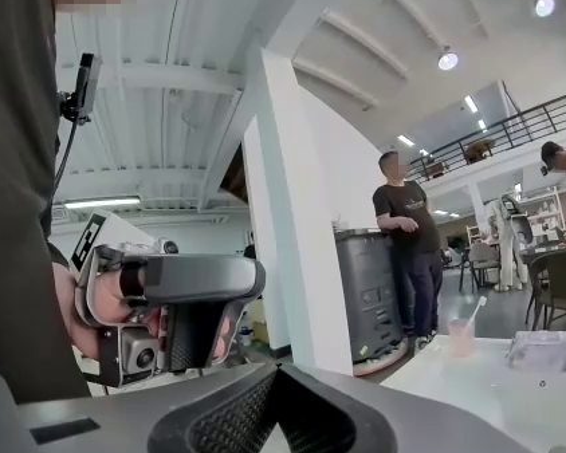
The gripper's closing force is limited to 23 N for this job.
### Is pixel (105, 371) farther from the camera than pixel (274, 283)? Yes or no?
no

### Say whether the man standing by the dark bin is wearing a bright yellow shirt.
No, his shirt is dark.

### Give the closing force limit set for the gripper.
23 N

### Estimate the real-world distance between pixel (354, 355) and the cup @ (460, 338). Answer in a sentence.
Pixel (354, 355) and the cup @ (460, 338) sit about 919 millimetres from each other.

### Need depth of the cup @ (460, 338) from the camera. Tell me briefly.
Measured from the camera, the cup @ (460, 338) is 402 millimetres away.

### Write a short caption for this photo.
Handheld gripper in a bright workspace

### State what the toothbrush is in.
The toothbrush is in a pinkish cup.

### Work out how far pixel (388, 314) is from pixel (274, 283). Tell me briefly.
distance from pixel (388, 314) to pixel (274, 283) is roughly 1043 millimetres

